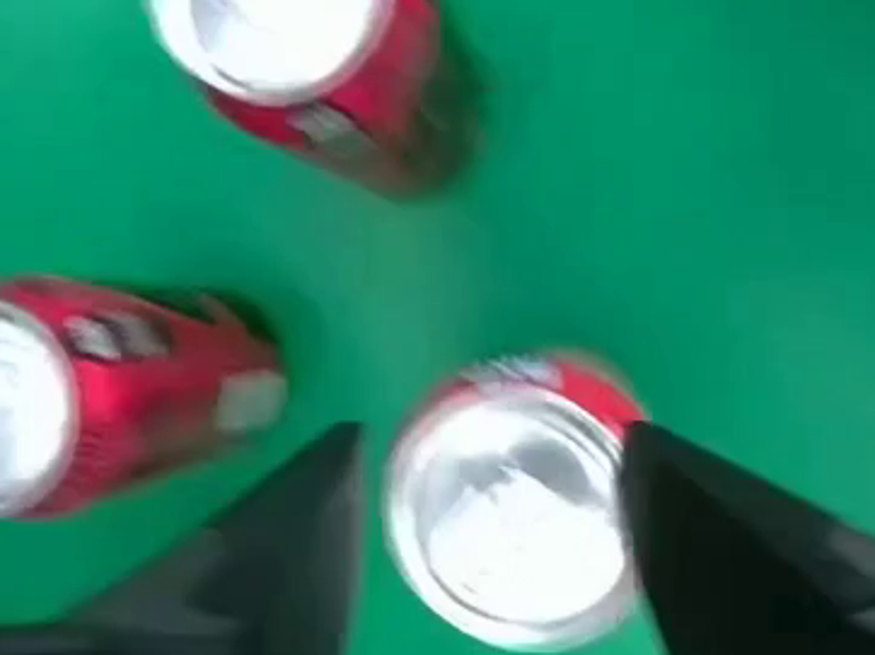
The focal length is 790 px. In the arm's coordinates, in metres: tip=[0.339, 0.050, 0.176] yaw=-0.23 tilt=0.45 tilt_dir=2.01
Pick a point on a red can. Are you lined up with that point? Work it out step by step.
Red can: pixel (298, 18)
Going straight down, the gripper lands at: (565, 418)
Gap right in the image ≈ -0.057 m
Gap up in the image ≈ 0.086 m
Image right, in the arm's axes = (cos(yaw), sin(yaw)) = (cos(-0.23), sin(-0.23)) = (0.974, -0.228)
Image up, in the arm's axes = (-sin(yaw), cos(yaw)) = (0.228, 0.974)
Move = gap right × image right + gap up × image up = -0.057 × (0.974, -0.228) + 0.086 × (0.228, 0.974) = (-0.036, 0.097) m
Goal = tip + move = (0.339, 0.050) + (-0.036, 0.097) = (0.303, 0.147) m
Distance to move = √((-0.036)² + 0.097²) = 0.103 m
Lined up (within 0.02 m)? 0.103 ≥ 0.02, so no
